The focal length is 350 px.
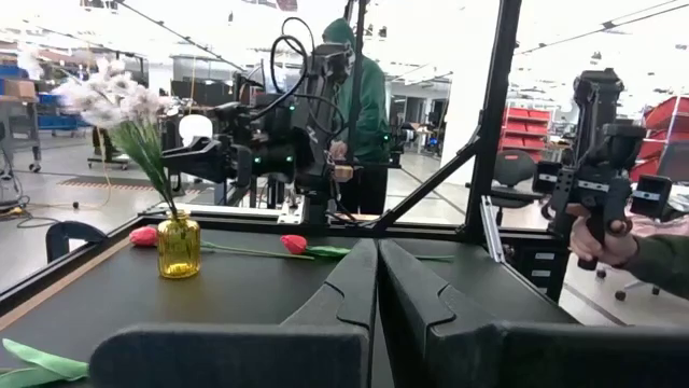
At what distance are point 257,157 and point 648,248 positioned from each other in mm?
599

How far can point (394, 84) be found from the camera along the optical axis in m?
4.708

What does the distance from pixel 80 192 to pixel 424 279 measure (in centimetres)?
483.5

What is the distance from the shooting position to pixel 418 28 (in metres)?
4.415

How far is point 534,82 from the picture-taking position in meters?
4.587

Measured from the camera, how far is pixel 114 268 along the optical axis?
537 mm

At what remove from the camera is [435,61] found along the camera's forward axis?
4582mm

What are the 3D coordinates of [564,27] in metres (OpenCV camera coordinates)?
(2.725, -2.121, 4.318)

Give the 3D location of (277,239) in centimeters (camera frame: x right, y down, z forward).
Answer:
(-13.9, 8.5, 69.8)

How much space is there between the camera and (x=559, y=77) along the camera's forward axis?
451.9 centimetres

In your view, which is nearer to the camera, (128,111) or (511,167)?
(128,111)

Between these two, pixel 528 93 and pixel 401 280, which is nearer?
pixel 401 280

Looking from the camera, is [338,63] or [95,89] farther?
[338,63]

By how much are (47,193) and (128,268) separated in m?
4.311

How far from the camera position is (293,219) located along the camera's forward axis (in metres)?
0.776

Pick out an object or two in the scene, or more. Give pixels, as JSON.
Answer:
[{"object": "person", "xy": [366, 108]}]

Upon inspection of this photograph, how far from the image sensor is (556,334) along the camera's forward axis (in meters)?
0.036

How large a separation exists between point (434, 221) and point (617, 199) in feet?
1.368
